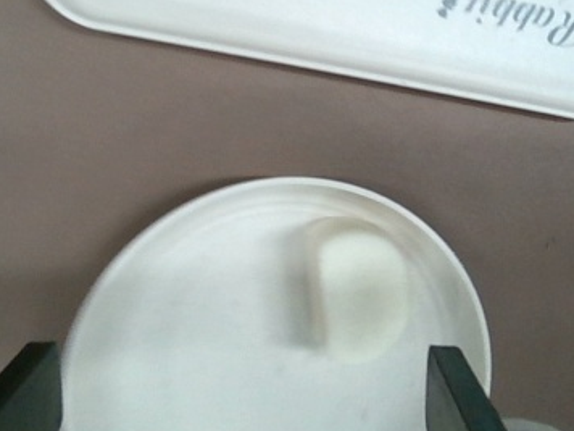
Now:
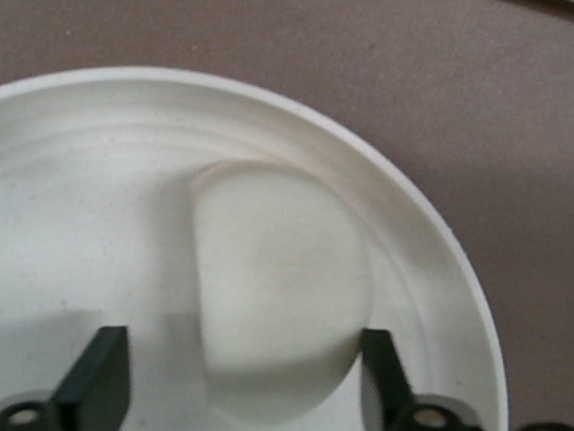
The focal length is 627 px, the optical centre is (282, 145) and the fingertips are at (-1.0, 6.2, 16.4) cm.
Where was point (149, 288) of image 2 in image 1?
[280, 291]
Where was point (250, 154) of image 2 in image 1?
[336, 213]
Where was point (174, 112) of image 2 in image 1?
[293, 194]
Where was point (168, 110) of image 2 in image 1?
[290, 194]
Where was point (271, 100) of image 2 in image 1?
[350, 186]
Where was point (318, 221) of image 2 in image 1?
[381, 254]
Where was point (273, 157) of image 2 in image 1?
[349, 214]
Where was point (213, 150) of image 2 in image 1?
[315, 212]
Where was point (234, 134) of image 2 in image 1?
[327, 203]
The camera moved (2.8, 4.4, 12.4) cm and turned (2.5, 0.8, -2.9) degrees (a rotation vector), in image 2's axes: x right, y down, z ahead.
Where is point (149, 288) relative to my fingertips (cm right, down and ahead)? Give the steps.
Match in image 1: (280, 291)
Lens distortion: small
Without the rotation = (280, 291) rotated by (-2.5, -0.8, 2.9) degrees = (263, 320)
Disparity in x = 263 − 149 = 114 px
Pixels from centre = 263 − 282 = -19 px
Depth = (focal length × move right − pixels from centre × move ahead) / disparity = (627 × 2.8 − (-19) × 12.4) / 114 = (1755.6 − (-235.6)) / 114 = 1991.2 / 114 = 17.5 cm
Right of the camera = (x − centre x) × depth / focal length = (149 − 282) × 17.5 / 627 = -3.7 cm
Down from the camera = (y − centre y) × depth / focal length = (288 − 145) × 17.5 / 627 = 4.0 cm
Offset = (right, down, depth) − fingertips = (-3.7, 4.0, 17.5) − (-1.0, 6.2, 16.4) = (-2.7, -2.2, 1.1) cm
Between the fingers? no
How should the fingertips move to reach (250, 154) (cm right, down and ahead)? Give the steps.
Match in image 1: (336, 213)
Lens distortion: small
Without the rotation = (336, 213) rotated by (-2.5, -0.8, 2.9) degrees = (323, 243)
Disparity in y = 243 − 154 = 89 px
Pixels from centre = 243 − 145 = 98 px
Depth = (focal length × move down − pixels from centre × move ahead) / disparity = (627 × 4.4 − 98 × 12.4) / 89 = (2758.8 − 1215.2) / 89 = 1543.6 / 89 = 17.3 cm
Right of the camera = (x − centre x) × depth / focal length = (250 − 282) × 17.3 / 627 = -0.9 cm
Down from the camera = (y − centre y) × depth / focal length = (154 − 145) × 17.3 / 627 = 0.2 cm
Offset = (right, down, depth) − fingertips = (-0.9, 0.2, 17.3) − (-1.0, 6.2, 16.4) = (0.1, -6.0, 0.9) cm
Between the fingers? no
